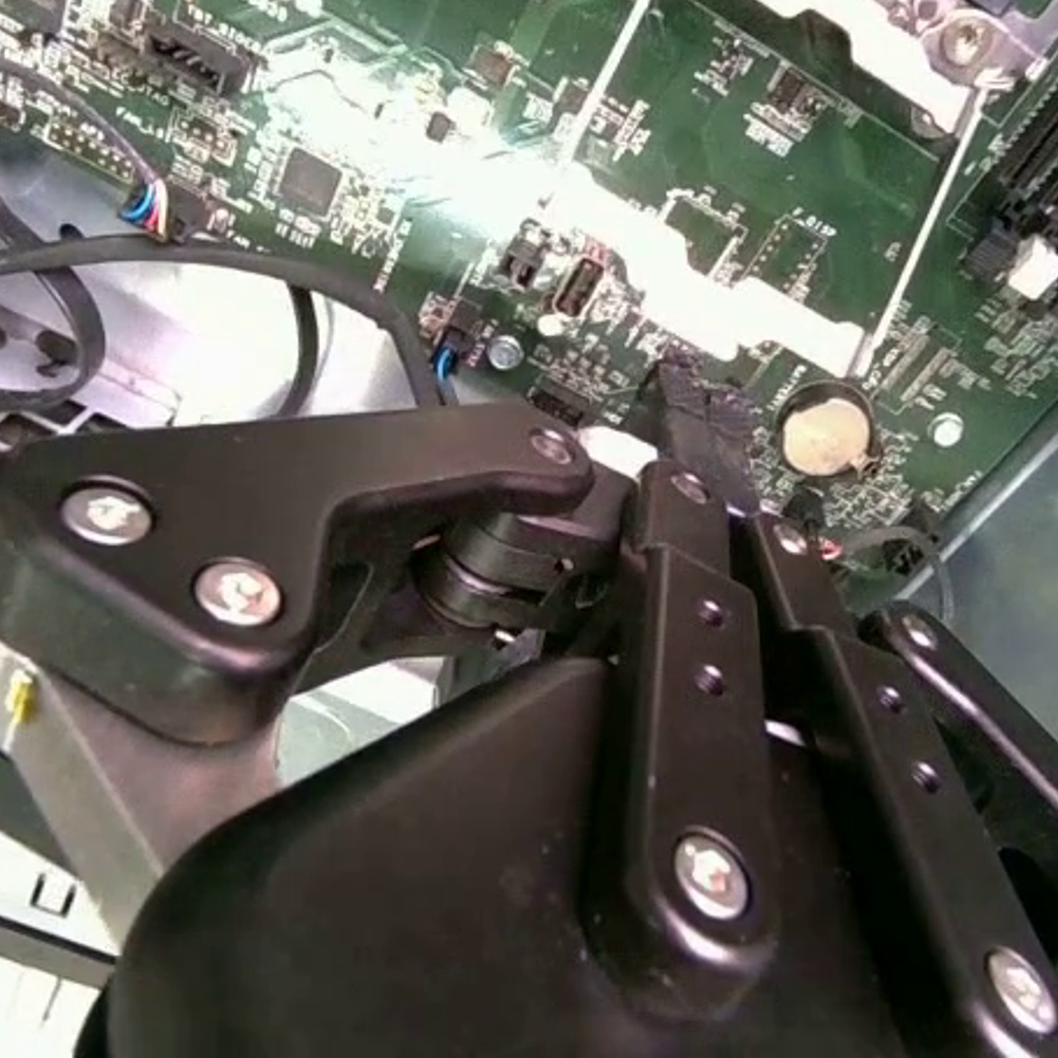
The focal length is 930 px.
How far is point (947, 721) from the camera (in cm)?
10.8
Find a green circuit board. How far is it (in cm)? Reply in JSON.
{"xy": [385, 143], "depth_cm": 18.4}
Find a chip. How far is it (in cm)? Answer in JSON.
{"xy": [308, 182], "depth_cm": 19.0}
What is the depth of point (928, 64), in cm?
16.5
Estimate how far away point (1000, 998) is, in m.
0.063
